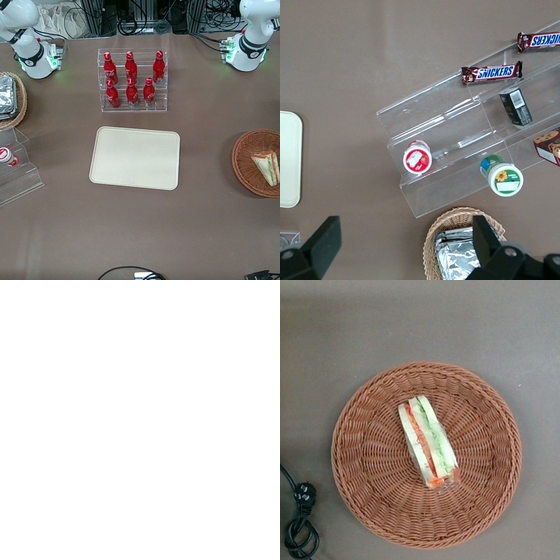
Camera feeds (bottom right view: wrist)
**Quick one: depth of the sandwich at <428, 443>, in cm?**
46.8 cm.

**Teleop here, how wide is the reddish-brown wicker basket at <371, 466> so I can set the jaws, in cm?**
29.2 cm.

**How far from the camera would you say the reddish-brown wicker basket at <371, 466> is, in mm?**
562 mm.

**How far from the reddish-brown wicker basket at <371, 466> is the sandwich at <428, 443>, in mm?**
140 mm.

